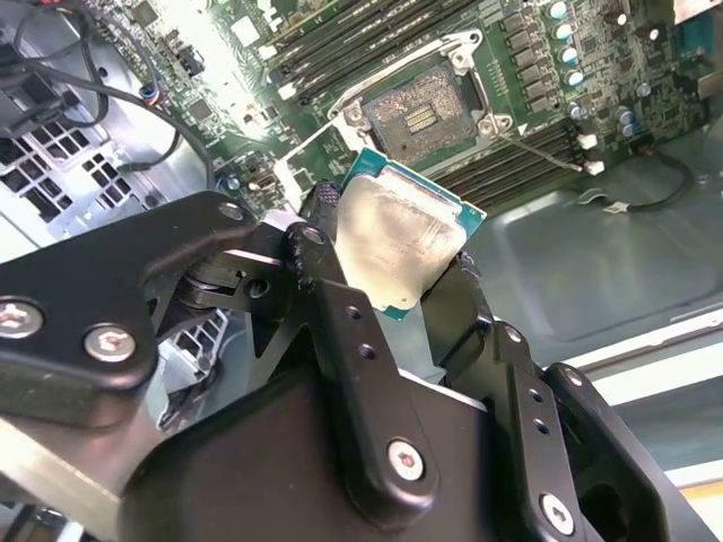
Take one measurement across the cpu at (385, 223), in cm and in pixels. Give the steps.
Physical span ≈ 4.4 cm
Endpoints: (341, 186), (442, 271)
Span in the image = √((442 − 341)² + (271 − 186)²) = 132 px
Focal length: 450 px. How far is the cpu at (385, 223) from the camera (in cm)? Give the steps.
Depth = focal length × physical span ÷ span in the image = 450 × 4.4 ÷ 132 = 15.0 cm
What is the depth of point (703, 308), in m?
0.201
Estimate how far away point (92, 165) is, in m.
0.299
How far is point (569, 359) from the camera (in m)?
0.203
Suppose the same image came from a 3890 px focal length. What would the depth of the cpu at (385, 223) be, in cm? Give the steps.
Depth = focal length × physical span ÷ span in the image = 3890 × 4.4 ÷ 132 = 129.7 cm
